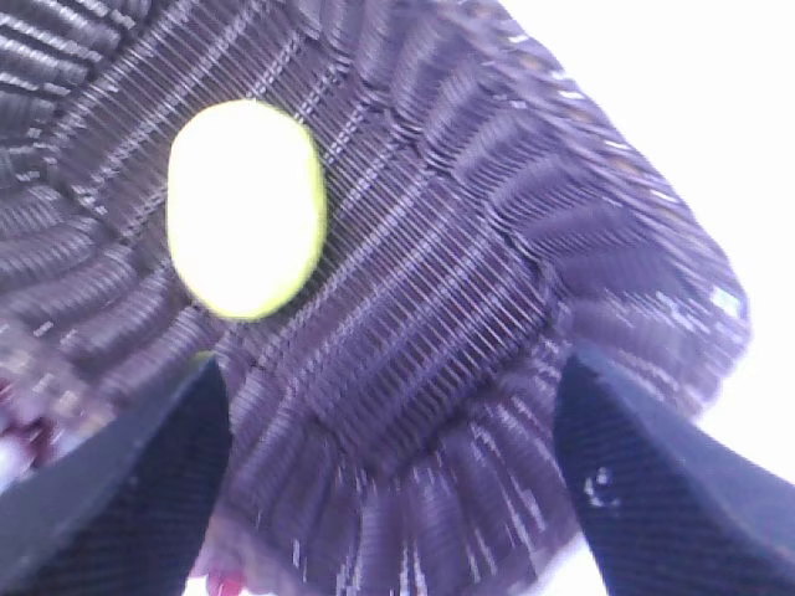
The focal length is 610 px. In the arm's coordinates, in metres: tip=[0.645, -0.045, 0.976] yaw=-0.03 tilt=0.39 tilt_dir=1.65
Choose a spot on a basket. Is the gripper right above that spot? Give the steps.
Basket: at (503, 232)
Going straight down, the gripper lands at: (403, 314)
Gap right in the image ≈ 0.046 m
Gap up in the image ≈ 0.038 m
Image right, in the arm's axes = (cos(yaw), sin(yaw)) = (cos(-0.03), sin(-0.03)) = (1.000, -0.030)
Image up, in the arm's axes = (-sin(yaw), cos(yaw)) = (0.030, 1.000)
Move = gap right * image right + gap up * image up = 0.046 * (1.000, -0.030) + 0.038 * (0.030, 1.000) = (0.047, 0.037) m
Target = tip + move = (0.645, -0.045) + (0.047, 0.037) = (0.692, -0.008) m
Length of the move = sqrt(0.047^2 + 0.037^2) = 0.060 m
Lined up (within 0.02 m)? 0.060 >= 0.02, so no
